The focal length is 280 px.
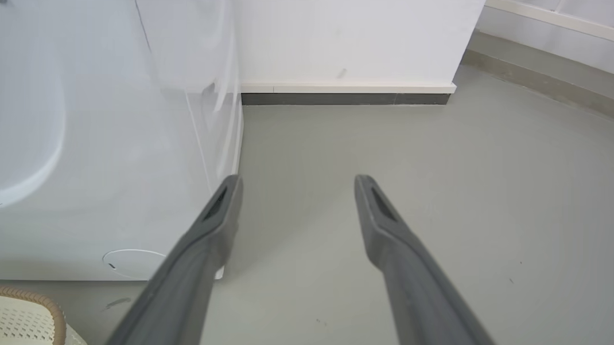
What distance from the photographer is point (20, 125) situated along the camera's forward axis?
253 millimetres

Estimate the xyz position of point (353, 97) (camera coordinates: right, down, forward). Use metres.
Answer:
(0.147, -0.239, 0.898)

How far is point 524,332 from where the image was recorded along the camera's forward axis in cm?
46.5

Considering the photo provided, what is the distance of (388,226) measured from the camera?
0.087 meters

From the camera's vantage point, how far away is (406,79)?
87.7 centimetres

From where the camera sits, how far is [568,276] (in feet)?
1.763

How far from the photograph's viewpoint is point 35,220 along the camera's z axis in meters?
0.326

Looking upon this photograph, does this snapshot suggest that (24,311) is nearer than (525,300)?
Yes

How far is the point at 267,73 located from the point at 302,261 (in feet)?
1.816

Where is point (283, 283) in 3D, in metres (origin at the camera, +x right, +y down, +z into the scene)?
(-0.042, 0.199, 0.509)

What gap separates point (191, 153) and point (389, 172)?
20.90 inches

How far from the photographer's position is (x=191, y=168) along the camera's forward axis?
0.297 metres

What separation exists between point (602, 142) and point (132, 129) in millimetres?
1194

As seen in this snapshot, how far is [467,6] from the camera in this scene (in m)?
0.743

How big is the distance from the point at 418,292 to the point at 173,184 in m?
0.288

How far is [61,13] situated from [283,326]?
1.547ft

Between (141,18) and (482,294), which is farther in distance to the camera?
(482,294)

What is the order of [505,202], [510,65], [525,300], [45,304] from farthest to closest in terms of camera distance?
[510,65] > [505,202] > [525,300] > [45,304]

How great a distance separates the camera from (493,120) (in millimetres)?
895

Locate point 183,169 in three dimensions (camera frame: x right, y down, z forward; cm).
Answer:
(-12.7, -0.3, 28.6)

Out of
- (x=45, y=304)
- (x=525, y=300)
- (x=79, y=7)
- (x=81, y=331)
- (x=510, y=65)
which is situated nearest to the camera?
(x=79, y=7)

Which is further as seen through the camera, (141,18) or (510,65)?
(510,65)

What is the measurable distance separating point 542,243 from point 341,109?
597 mm
